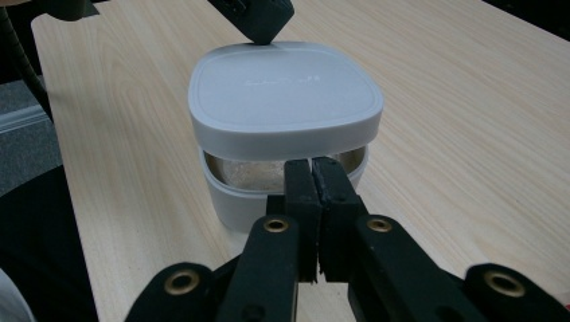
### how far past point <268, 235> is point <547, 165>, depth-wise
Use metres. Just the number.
0.191

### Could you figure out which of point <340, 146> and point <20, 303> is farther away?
point <20, 303>

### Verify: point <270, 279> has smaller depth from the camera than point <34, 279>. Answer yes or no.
Yes.

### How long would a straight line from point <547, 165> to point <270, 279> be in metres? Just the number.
0.313

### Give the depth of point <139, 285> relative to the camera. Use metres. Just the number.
0.186

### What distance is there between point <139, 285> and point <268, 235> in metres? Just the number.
0.162

